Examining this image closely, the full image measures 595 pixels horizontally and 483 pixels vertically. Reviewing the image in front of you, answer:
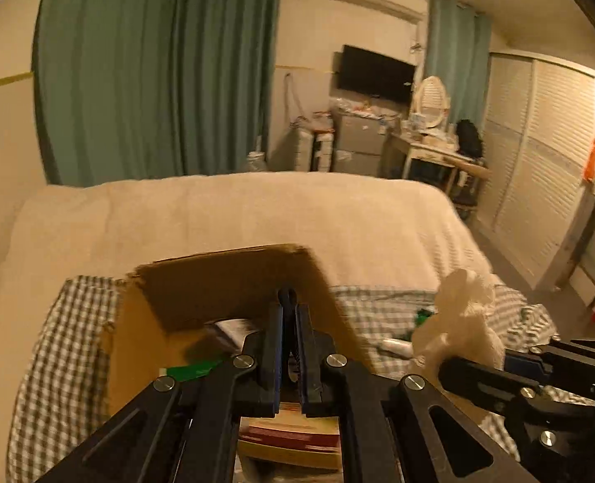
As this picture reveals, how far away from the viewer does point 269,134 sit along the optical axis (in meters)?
2.077

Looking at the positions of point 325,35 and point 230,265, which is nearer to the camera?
point 230,265

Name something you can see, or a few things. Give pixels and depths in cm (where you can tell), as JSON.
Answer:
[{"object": "open cardboard box", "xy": [229, 283], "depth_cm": 30.3}, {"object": "desk", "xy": [440, 150]}, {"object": "cream blanket", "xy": [254, 212], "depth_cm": 51.6}]

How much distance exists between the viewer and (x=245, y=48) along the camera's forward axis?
5.343ft

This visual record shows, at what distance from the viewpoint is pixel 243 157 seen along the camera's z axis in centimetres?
219.3

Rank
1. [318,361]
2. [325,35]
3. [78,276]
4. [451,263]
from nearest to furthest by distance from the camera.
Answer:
[318,361]
[78,276]
[451,263]
[325,35]

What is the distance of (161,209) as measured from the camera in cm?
50.1

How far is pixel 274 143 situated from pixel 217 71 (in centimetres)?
84.0

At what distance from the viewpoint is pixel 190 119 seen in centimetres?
191.2

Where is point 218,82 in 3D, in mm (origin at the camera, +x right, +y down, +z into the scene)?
(-651, -1355, 1775)

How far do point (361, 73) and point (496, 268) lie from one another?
2.002 metres

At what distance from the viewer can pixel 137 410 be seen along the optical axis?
52 mm

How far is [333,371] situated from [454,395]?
0.271 ft

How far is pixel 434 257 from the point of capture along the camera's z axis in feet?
1.746

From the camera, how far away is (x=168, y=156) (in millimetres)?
1952

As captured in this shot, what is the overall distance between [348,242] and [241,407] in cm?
44.9

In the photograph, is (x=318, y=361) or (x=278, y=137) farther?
(x=278, y=137)

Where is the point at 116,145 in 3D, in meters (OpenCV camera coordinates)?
(-0.996, -0.539, 1.070)
